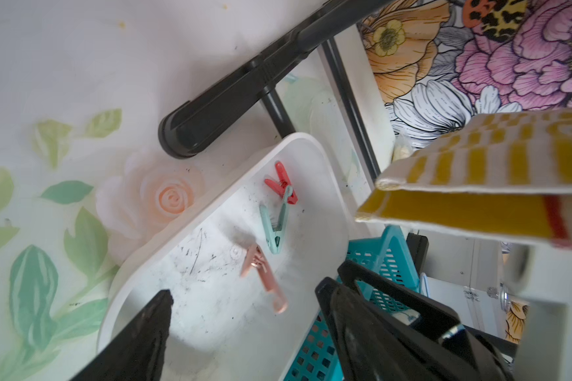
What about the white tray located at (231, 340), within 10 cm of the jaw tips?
No

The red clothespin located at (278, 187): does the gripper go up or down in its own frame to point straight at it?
Down

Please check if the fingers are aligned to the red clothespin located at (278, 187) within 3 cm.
No

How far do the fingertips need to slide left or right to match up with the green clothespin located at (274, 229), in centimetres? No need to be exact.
Right: 2 cm

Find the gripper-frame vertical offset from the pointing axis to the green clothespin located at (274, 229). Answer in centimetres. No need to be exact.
Down: 9 cm

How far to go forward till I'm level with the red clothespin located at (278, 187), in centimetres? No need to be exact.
Approximately 18 cm

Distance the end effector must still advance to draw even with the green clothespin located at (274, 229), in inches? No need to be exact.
Approximately 6 in

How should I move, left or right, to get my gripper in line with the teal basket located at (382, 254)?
Right

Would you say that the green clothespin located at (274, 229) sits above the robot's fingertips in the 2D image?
Yes

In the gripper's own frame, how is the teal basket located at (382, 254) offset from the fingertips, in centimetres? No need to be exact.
Right: 14 cm, then down: 9 cm, then forward: 11 cm

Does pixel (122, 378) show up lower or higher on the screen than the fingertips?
Lower

